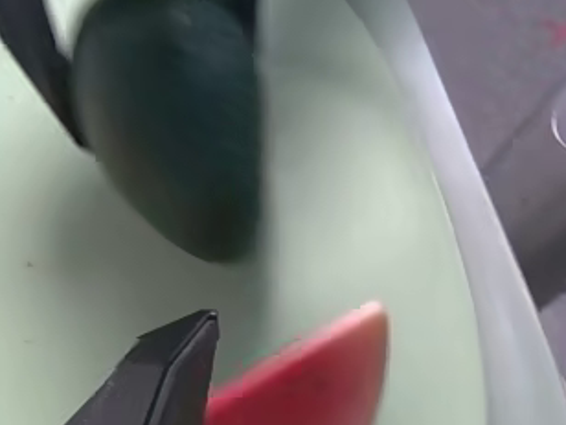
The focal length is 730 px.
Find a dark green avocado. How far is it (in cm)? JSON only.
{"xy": [166, 70], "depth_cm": 20.9}
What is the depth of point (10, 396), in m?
0.23
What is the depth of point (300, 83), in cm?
28.5
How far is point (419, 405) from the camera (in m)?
0.22
